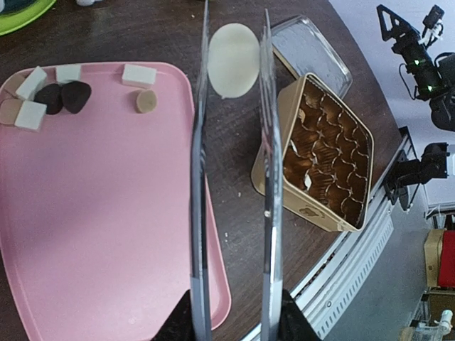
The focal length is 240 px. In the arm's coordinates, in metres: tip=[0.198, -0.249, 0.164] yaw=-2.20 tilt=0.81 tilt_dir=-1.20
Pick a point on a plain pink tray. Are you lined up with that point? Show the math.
Plain pink tray: at (95, 185)
Going straight down, the gripper lands at: (161, 259)
Gap right in the image ≈ -0.071 m
Gap up in the image ≈ 0.069 m
Image right, in the arm's axes = (cos(yaw), sin(yaw)) = (cos(-2.20), sin(-2.20)) = (-0.589, -0.808)
Image up, in the arm's axes = (-sin(yaw), cos(yaw)) = (0.808, -0.589)
Move = gap right × image right + gap up × image up = -0.071 × (-0.589, -0.808) + 0.069 × (0.808, -0.589) = (0.098, 0.017) m
New position = tip + move = (0.198, -0.249) + (0.098, 0.017) = (0.296, -0.232) m
Length of the move = √(0.098² + 0.017²) = 0.099 m
Lined up (within 0.02 m)? 0.099 ≥ 0.02, so no
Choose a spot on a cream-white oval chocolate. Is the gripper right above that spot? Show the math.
Cream-white oval chocolate: at (232, 67)
Going straight down, the gripper lands at: (161, 259)
Gap right in the image ≈ -0.007 m, after correcting for the viewing angle (in raw pixels, the point is right of the landing spot)
Gap up in the image ≈ 0.106 m
Image right, in the arm's axes = (cos(yaw), sin(yaw)) = (cos(-2.20), sin(-2.20)) = (-0.589, -0.808)
Image up, in the arm's axes = (-sin(yaw), cos(yaw)) = (0.808, -0.589)
Move = gap right × image right + gap up × image up = -0.007 × (-0.589, -0.808) + 0.106 × (0.808, -0.589) = (0.090, -0.057) m
New position = tip + move = (0.198, -0.249) + (0.090, -0.057) = (0.288, -0.306) m
Length of the move = √(0.090² + (-0.057)²) = 0.107 m
Lined up (within 0.02 m)? 0.107 ≥ 0.02, so no
